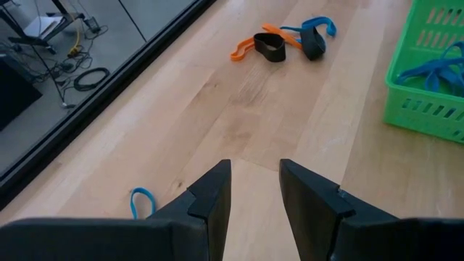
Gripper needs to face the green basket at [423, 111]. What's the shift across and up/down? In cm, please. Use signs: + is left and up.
(-14.1, 0.8)

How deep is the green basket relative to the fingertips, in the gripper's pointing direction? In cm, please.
8.5

